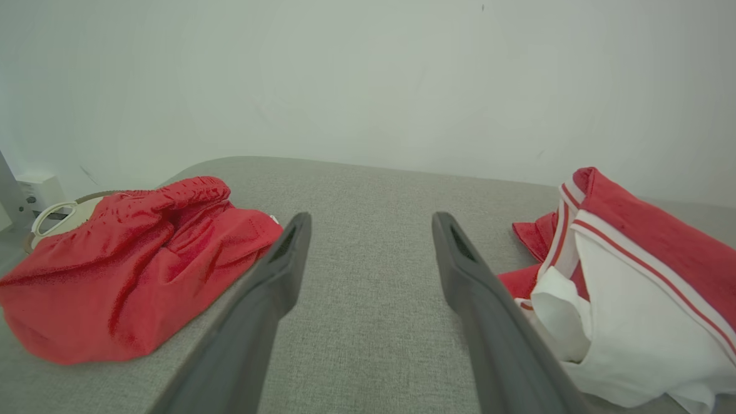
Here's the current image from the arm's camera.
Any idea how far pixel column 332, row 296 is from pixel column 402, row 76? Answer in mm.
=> I get 446 mm.
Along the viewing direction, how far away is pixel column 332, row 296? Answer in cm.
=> Its depth is about 24 cm.
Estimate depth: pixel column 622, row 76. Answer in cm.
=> Maybe 52 cm.
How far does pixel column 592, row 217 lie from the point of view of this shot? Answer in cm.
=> It's roughly 21 cm from the lens.
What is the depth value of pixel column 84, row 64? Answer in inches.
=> That's 22 in.
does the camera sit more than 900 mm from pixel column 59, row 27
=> No.
